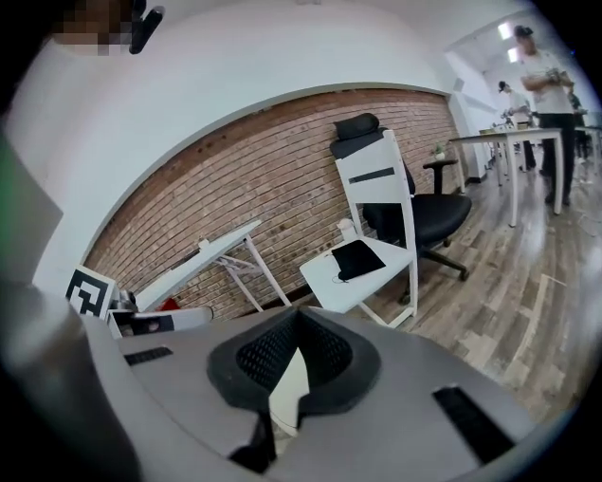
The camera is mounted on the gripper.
Tell me how far into the scene the point at 306,114 sits, measured from the camera. (in centimeters) -> 81.0 centimeters
When you look at this picture and think about how far things are from the camera, which would you say is nearer, the point at 216,287 or the point at 191,185? -> the point at 191,185
Give me the range from the camera to the point at 298,213. (in centimeters) -> 98.5 centimeters
Which one's nearer, the point at 271,209 or the point at 372,190? -> the point at 372,190
Using depth, how far is the point at 271,209 from the point at 191,185? (in centimeters) -> 58.7 centimeters
From where this photo was taken, how far away is the point at 322,331? (in centimeters) -> 7.7 centimeters
